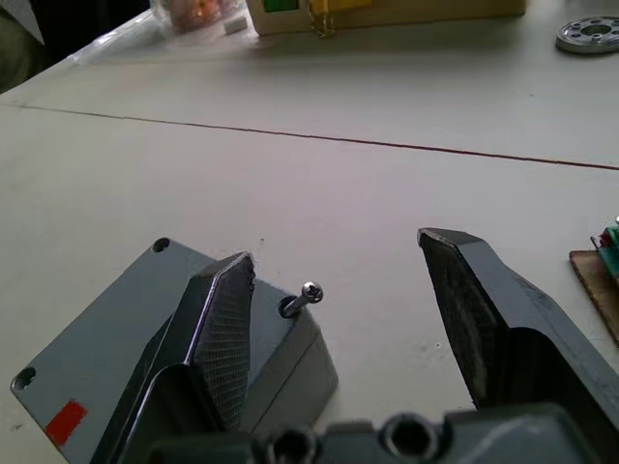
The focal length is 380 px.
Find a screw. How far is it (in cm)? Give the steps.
Location: (312, 294)
Endpoints: (286, 317), (320, 285)
Apparent size = √((320 - 286)² + (317 - 285)²) = 47 px
True size ≈ 1.4 cm
Distance = focal length × true size / apparent size = 380 × 1.4 / 47 = 11.3 cm
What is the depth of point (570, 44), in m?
0.249
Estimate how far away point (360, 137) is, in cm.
25.4
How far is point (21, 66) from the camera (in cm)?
80.6
